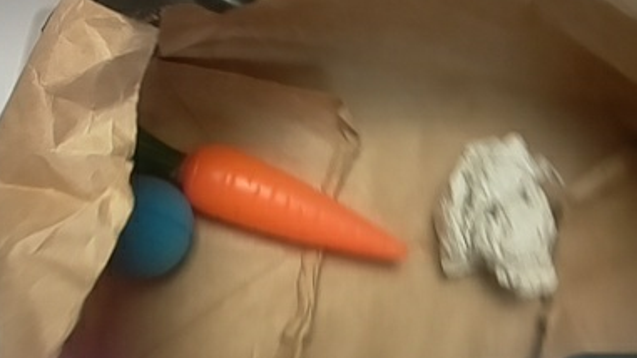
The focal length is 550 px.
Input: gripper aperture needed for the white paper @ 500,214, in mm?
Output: 47
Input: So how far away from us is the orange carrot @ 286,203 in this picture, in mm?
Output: 219
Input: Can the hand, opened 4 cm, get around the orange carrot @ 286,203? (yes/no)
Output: Yes
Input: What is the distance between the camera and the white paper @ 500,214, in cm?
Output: 21.4
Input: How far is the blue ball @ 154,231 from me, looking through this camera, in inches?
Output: 8.0
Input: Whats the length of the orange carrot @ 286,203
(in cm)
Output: 9.7
